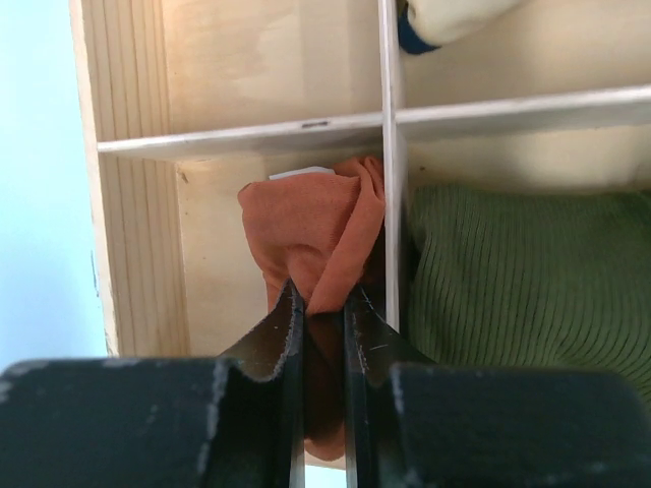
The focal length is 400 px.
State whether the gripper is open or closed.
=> The gripper is mostly closed, with a small gap between its fingers.
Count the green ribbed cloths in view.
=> One
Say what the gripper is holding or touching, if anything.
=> The gripper is touching a rust-orange piece of cloth between its fingers.
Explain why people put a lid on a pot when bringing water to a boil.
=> A lid traps heat and steam, so the water boils sooner and uses less energy.
0.07 meters — is point (538, 100) closer than that to the camera? Yes or no?
=> no
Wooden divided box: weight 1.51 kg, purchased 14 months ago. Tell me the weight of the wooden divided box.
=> 1.51 kg
